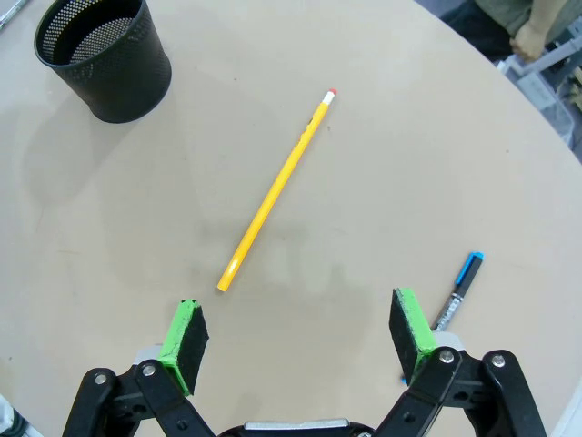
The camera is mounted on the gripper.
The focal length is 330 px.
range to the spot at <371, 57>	276 mm
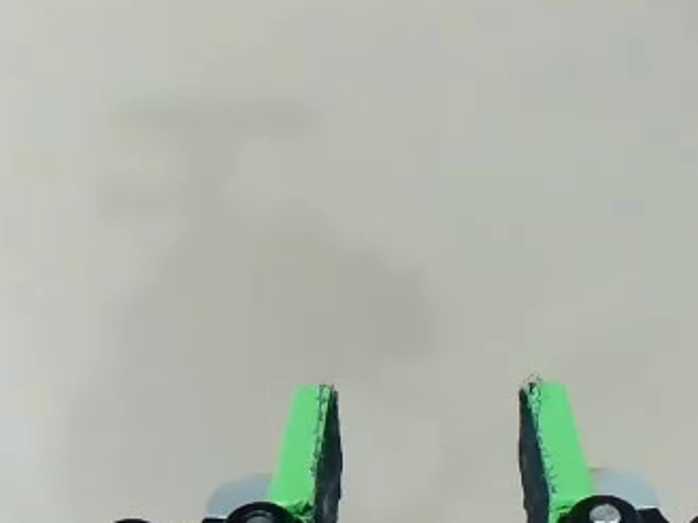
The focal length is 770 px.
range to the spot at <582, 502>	111 mm
